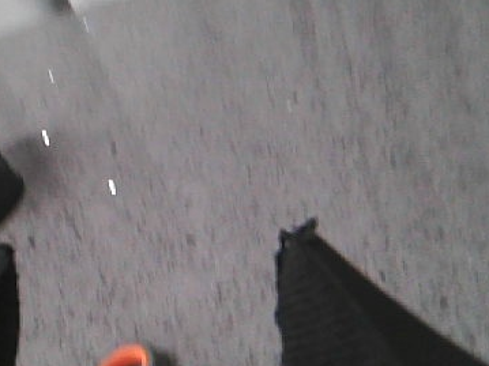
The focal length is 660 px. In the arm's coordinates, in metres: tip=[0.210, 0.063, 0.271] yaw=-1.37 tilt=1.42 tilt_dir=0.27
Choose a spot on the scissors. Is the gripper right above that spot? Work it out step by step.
Scissors: at (150, 363)
Where the gripper would land: below the picture
Error right in the picture ≈ -0.063 m
Error up in the picture ≈ 0.103 m
Picture right, in the arm's axes = (cos(yaw), sin(yaw)) = (cos(-1.37), sin(-1.37)) = (0.199, -0.980)
Picture up, in the arm's axes = (-sin(yaw), cos(yaw)) = (0.980, 0.199)
Move = error right · picture right + error up · picture up = -0.063 · (0.199, -0.980) + 0.103 · (0.980, 0.199) = (0.088, 0.082) m
New position = tip + move = (0.210, 0.063) + (0.088, 0.082) = (0.298, 0.145) m
Distance to move = √(0.088² + 0.082²) = 0.120 m
Lined up (within 0.02 m)? 0.120 ≥ 0.02, so no
